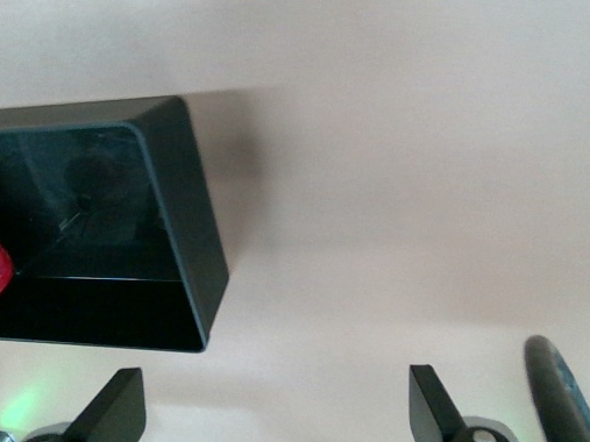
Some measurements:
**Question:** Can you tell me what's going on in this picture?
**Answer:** A gripper is over a pale surface where a dark, open box sits at the left with something red partly visible in it, and a dark curved object is at the lower right.

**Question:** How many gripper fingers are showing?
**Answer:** Two fingers.

**Question:** Given 17 cm, is the surface at (222, 115) nearer the camera than that? Reply YES or NO.
**Answer:** NO

**Question:** Please tell me whether the box at pixel (182, 220) or the surface at (372, 248) is farther from the camera. Tell me briefly.
**Answer:** The surface at (372, 248) is farther.

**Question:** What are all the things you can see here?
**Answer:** A dark open box, part of a red object, a dark curved object and the gripper's fingers.

